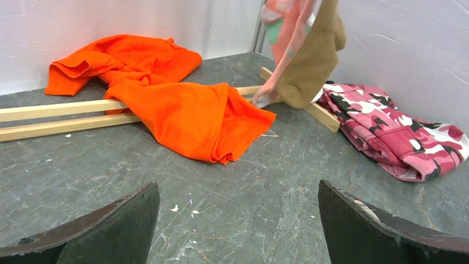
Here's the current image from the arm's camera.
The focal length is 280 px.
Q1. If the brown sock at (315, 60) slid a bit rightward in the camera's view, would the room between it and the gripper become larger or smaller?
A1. Larger.

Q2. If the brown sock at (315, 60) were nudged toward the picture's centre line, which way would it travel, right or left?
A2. Left.

